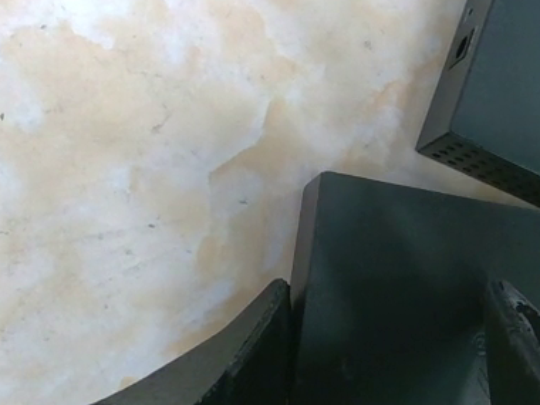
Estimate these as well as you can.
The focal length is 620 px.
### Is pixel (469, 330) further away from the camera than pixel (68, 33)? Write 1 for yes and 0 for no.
0

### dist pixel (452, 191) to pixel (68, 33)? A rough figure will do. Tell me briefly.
Best guess: 11 cm.

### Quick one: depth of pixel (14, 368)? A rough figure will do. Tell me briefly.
Looks like 15 cm.

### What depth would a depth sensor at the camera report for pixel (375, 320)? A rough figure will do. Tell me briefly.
Depth: 14 cm.

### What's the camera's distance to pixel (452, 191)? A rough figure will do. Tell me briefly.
Somewhere near 17 cm.

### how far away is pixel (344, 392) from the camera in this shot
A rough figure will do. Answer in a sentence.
Its depth is about 14 cm.

